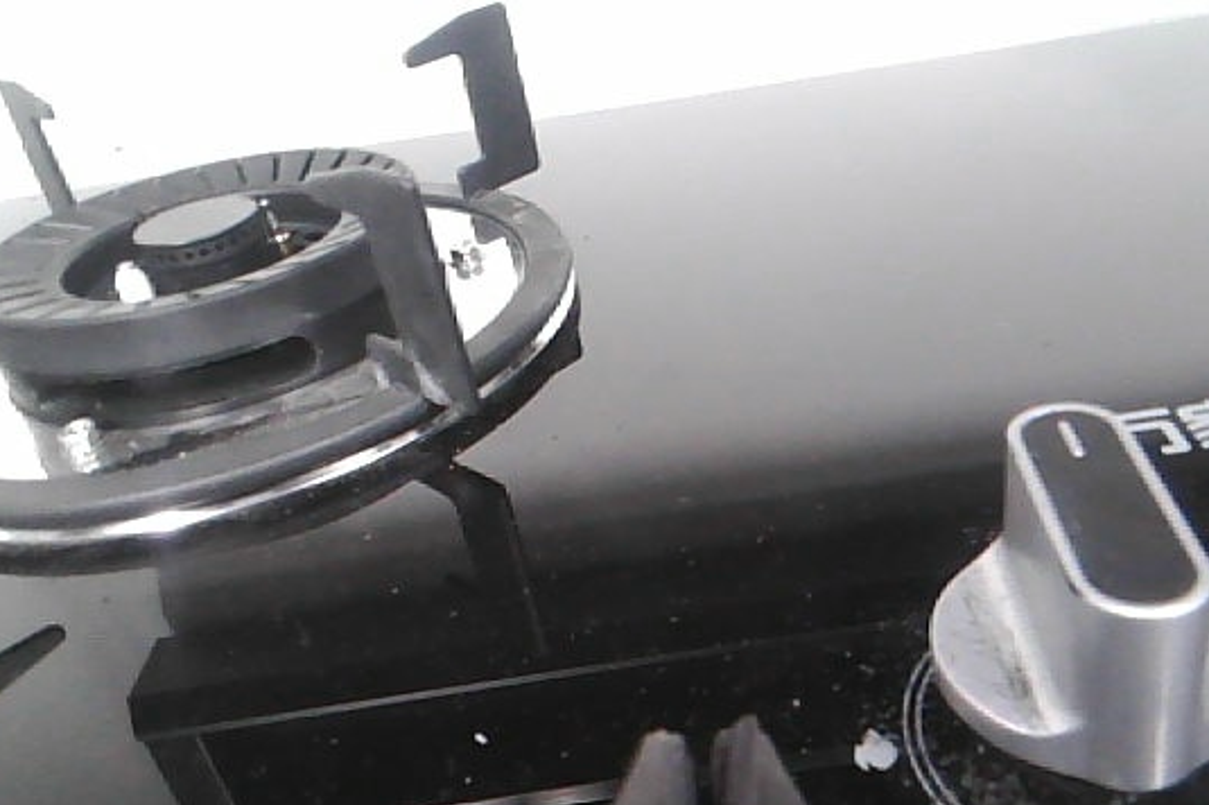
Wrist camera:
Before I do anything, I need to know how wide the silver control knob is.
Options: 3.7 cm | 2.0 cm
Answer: 3.7 cm
